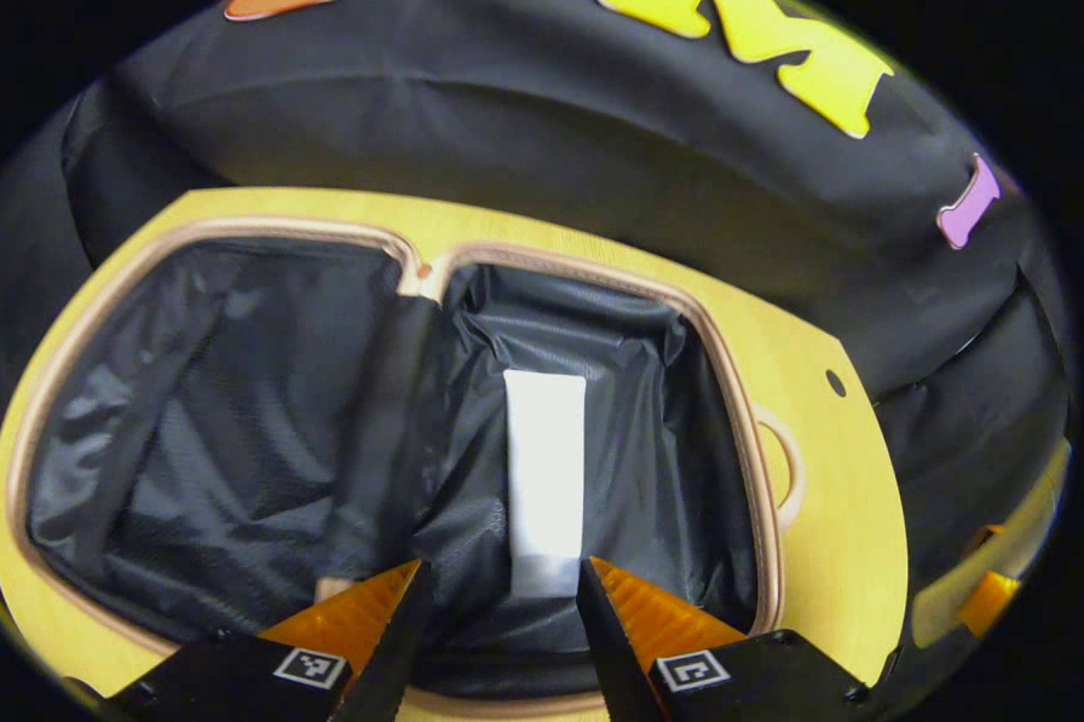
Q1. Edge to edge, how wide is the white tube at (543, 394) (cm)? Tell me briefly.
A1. The physical width of the white tube at (543, 394) comes out to 4.3 centimeters.

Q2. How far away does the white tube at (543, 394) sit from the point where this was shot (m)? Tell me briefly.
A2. The z-distance from the camera to the white tube at (543, 394) is 0.264 meters.

